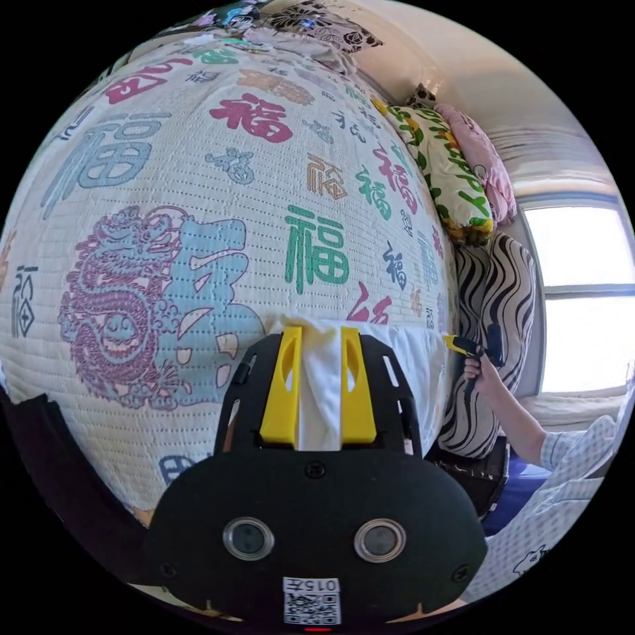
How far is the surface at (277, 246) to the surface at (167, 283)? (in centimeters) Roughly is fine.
10
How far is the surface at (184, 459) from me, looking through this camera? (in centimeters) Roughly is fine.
10
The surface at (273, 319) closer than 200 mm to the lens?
Yes.
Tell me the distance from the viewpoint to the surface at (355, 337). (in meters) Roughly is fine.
0.11
